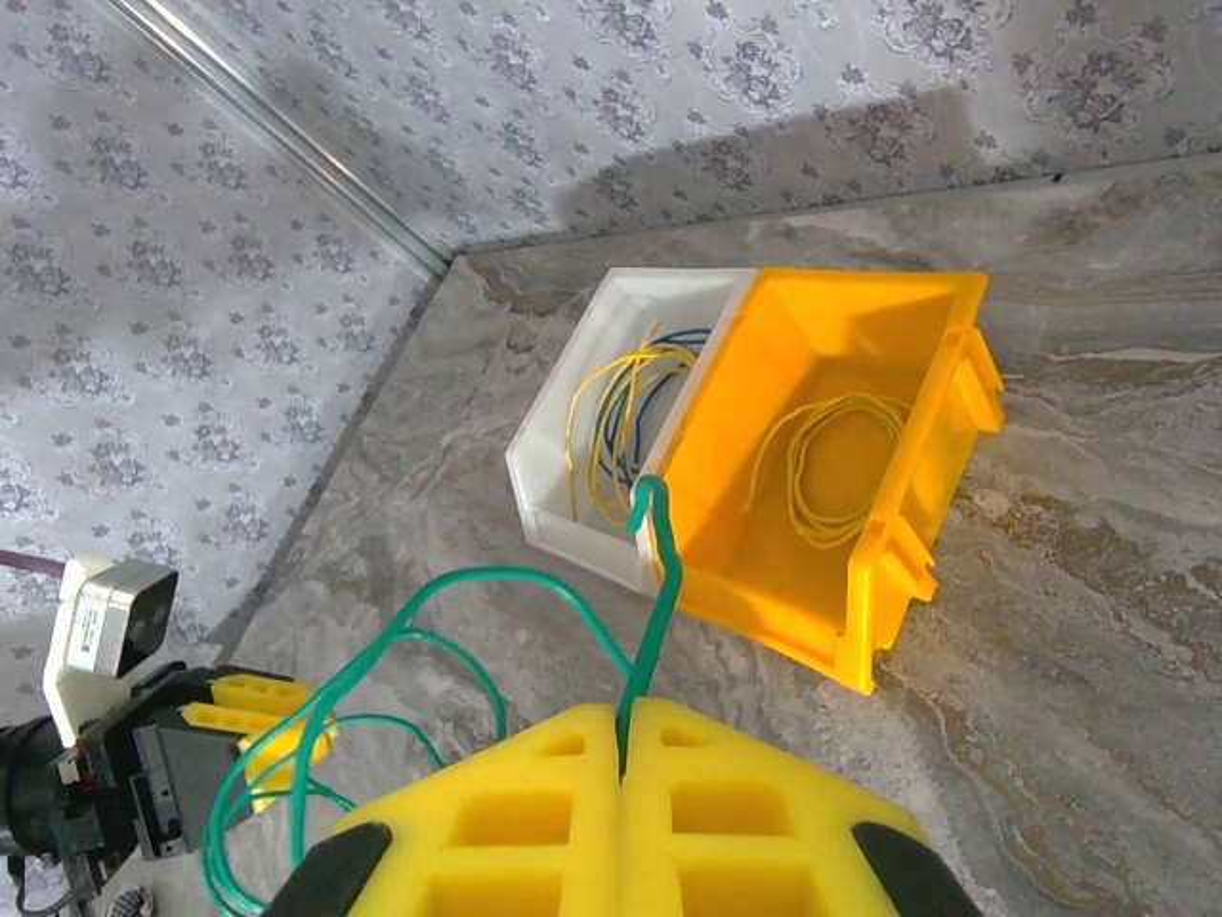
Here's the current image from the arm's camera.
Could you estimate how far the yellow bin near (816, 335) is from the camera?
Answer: Approximately 41.5 centimeters.
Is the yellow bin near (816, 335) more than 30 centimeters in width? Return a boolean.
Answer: false
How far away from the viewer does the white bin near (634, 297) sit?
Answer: About 48.3 centimeters from the camera.
